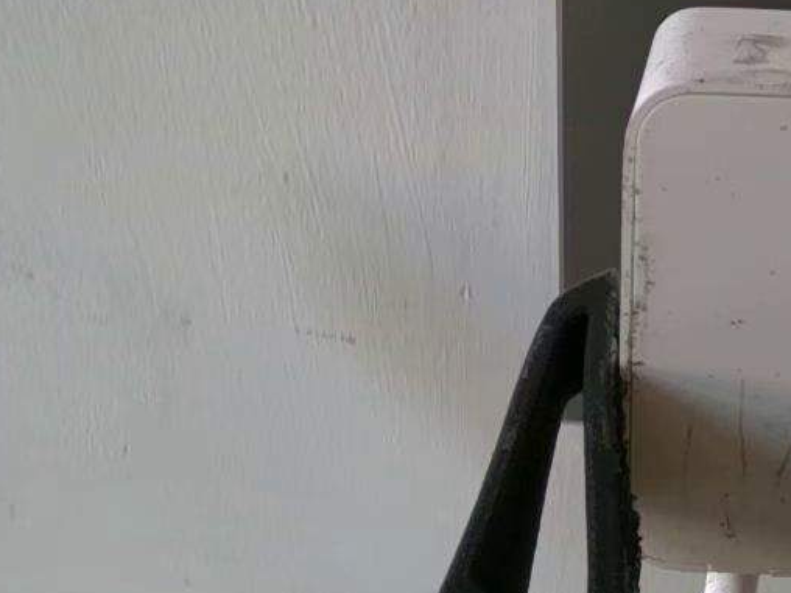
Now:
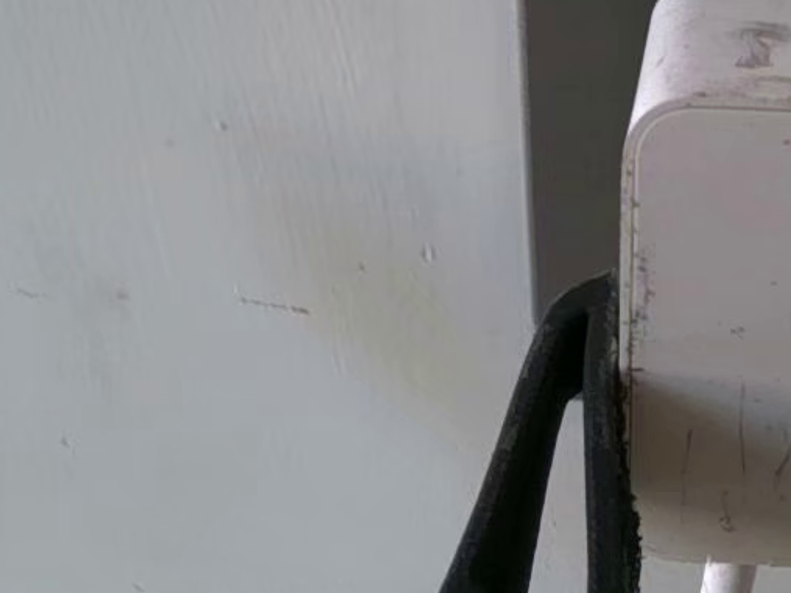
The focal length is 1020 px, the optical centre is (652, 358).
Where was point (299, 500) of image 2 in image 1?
[340, 506]
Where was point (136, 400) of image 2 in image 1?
[194, 415]
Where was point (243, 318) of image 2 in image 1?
[296, 345]
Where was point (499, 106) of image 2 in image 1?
[535, 169]
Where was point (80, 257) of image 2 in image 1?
[149, 289]
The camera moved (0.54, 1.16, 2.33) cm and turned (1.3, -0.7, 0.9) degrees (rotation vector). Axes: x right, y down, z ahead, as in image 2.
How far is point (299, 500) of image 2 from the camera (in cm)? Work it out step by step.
Same point in image 1: (340, 506)
Lens distortion: small
With the camera's turn undone = (340, 506) rotated by (-1.3, 0.7, -0.9) degrees = (355, 534)
Disparity in x = 355 - 299 = 56 px
Pixels from centre = 355 - 652 = -297 px
Depth = (focal length * move right - pixels from centre * move ahead) / disparity = (1020 * 0.54 - (-297) * 2.33) / 56 = (550.8 - (-692.01)) / 56 = 1242.81 / 56 = 22.2 cm
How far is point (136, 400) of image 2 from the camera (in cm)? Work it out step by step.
Same point in image 1: (194, 415)
Lens distortion: small
With the camera's turn undone = (194, 415) rotated by (-1.3, 0.7, -0.9) degrees = (209, 445)
Disparity in x = 209 - 136 = 73 px
Pixels from centre = 209 - 652 = -443 px
Depth = (focal length * move right - pixels from centre * move ahead) / disparity = (1020 * 0.54 - (-443) * 2.33) / 73 = (550.8 - (-1032.19)) / 73 = 1582.99 / 73 = 21.7 cm
